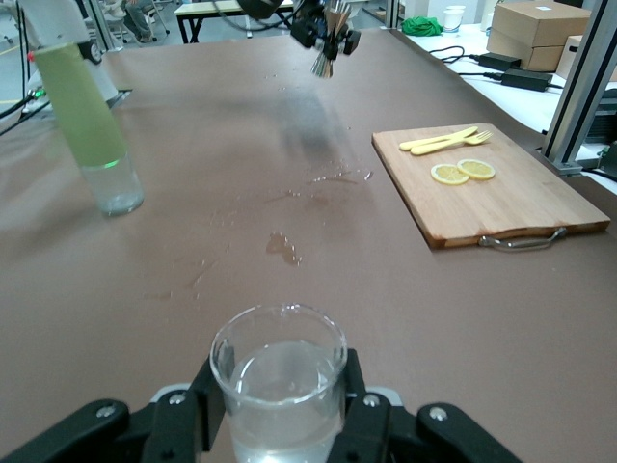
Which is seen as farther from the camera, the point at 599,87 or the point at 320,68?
the point at 320,68

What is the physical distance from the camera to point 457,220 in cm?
49.5

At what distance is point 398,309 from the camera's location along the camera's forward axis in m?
0.41

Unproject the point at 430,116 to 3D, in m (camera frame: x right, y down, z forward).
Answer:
(0.263, -0.258, 0.818)

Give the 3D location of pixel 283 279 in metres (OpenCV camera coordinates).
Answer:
(-0.032, 0.055, 0.453)

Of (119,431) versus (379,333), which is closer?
(119,431)

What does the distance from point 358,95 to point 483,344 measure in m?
0.74

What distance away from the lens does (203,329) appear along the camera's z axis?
40.0 centimetres

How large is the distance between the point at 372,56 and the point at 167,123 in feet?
2.39

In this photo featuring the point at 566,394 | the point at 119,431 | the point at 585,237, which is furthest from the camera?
the point at 585,237

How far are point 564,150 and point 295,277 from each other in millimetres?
491

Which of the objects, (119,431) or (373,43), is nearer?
(119,431)

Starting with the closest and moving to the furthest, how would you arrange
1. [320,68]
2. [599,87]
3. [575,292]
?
[575,292]
[599,87]
[320,68]

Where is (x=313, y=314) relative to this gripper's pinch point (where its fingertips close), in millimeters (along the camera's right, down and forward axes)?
(12, -24, 0)

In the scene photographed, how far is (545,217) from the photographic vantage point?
0.49 metres

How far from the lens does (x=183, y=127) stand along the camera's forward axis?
0.84m

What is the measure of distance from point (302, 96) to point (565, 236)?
69.2cm

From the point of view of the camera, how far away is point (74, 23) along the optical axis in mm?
902

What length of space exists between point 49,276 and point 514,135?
810 mm

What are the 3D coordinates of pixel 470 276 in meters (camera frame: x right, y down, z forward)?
(0.189, 0.050, 0.438)

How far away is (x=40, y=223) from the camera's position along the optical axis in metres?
0.57

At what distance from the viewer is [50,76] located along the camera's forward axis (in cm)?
45.7

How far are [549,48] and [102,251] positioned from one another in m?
1.16

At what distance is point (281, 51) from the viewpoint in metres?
1.36

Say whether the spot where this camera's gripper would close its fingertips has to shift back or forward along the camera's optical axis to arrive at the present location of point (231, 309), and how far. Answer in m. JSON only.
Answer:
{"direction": "forward", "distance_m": 0.256}

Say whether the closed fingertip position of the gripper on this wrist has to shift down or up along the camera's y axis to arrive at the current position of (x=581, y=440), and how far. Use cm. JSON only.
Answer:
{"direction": "down", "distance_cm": 10.4}

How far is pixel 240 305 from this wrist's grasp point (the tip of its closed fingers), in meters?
0.27
